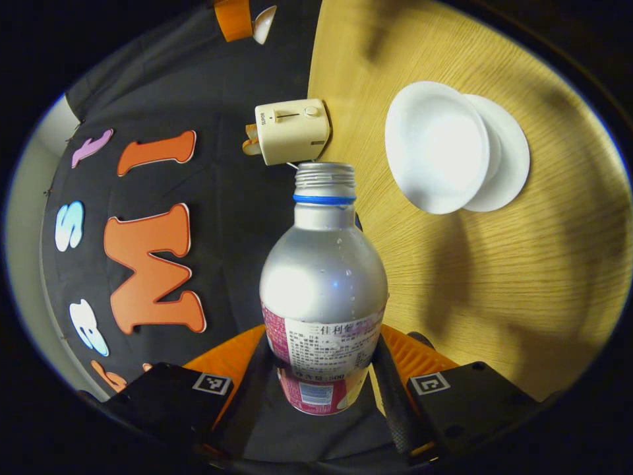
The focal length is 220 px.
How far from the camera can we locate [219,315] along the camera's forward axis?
1.769 ft

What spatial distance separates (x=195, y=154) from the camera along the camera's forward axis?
52.1cm

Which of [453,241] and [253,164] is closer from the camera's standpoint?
[453,241]

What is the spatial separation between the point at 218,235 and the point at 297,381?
1.739ft

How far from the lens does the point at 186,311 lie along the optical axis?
0.467m

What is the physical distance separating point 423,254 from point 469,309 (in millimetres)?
76

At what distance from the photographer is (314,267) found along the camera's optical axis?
0.258 ft

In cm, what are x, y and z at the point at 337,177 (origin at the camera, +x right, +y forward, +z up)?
(0.9, 8.2, 2.8)

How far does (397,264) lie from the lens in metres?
0.236

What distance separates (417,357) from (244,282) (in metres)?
0.546

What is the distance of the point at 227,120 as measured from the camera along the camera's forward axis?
0.536 metres

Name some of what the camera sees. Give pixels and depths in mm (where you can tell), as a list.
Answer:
- cream toaster (292,130): 333 mm
- saucer (509,158)
- white teacup (436,146)
- bottle (323,276): 77 mm

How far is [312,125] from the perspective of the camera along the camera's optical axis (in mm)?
335

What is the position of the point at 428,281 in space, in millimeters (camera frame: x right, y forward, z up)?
(109, 181, -48)

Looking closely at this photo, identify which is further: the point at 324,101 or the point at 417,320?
the point at 324,101

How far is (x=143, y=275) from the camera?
1.409 ft

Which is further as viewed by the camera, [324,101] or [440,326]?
[324,101]

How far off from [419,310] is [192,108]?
33.12 inches
